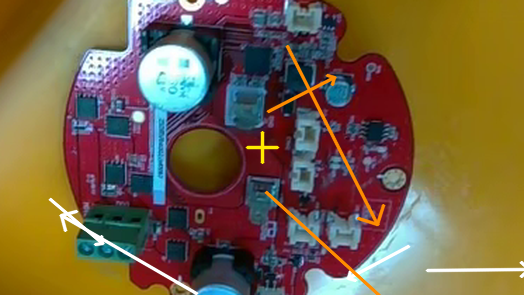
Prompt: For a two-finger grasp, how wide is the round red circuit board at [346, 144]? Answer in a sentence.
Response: A gripper closing on the round red circuit board at [346, 144] needs an opening of about 9.2 cm.

